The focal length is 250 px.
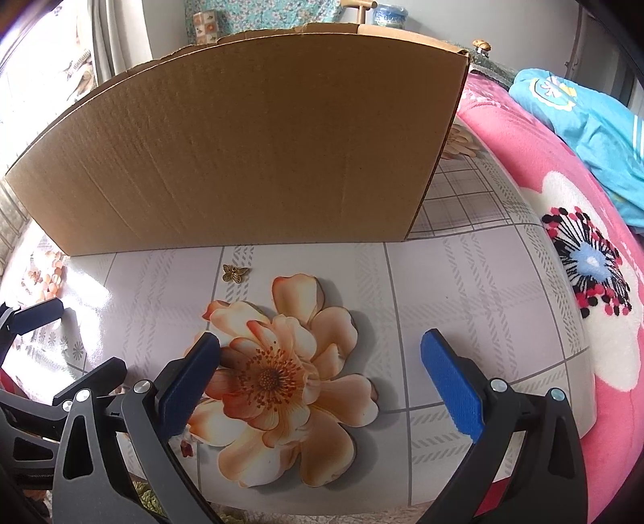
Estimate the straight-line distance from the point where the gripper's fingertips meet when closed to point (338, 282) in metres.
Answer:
0.031

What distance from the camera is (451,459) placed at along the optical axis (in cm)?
7.9

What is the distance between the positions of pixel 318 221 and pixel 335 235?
1.5 cm

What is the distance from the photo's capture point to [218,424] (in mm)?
94

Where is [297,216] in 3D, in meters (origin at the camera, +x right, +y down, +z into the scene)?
(-0.011, -0.026, 0.127)

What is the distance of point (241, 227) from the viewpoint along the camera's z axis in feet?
0.437

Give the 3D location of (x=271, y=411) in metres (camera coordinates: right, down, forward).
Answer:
(-0.022, 0.067, 0.100)

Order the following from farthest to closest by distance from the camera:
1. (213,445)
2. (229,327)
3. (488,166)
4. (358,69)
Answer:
(488,166), (229,327), (213,445), (358,69)

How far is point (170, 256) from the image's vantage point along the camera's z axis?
0.146 metres

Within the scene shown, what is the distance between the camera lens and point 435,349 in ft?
0.304

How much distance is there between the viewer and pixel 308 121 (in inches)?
3.12

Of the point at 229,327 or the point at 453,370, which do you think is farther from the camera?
the point at 229,327

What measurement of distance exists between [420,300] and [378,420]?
0.066 m

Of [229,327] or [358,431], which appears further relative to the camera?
[229,327]

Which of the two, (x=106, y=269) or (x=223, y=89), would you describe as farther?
(x=106, y=269)

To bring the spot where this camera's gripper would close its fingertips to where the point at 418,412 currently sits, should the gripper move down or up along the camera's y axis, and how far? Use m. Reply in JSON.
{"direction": "down", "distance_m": 0.032}

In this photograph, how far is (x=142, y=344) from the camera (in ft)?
0.373

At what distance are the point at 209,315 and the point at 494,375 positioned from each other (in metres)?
0.155

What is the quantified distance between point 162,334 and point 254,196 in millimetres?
93

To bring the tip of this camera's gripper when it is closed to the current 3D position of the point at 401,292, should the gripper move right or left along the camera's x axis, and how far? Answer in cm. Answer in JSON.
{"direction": "right", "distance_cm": 4.4}

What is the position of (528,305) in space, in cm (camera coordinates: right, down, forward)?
(12.3, 2.2, 10.6)

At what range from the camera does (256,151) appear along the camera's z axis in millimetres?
90

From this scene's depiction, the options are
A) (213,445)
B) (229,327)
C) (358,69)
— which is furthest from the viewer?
(229,327)

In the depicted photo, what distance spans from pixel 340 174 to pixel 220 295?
0.091 meters

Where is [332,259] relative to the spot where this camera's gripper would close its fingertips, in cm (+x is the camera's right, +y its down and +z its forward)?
(0.7, -4.1, 1.4)

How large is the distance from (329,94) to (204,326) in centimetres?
12.4

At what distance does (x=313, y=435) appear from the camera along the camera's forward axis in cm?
9.3
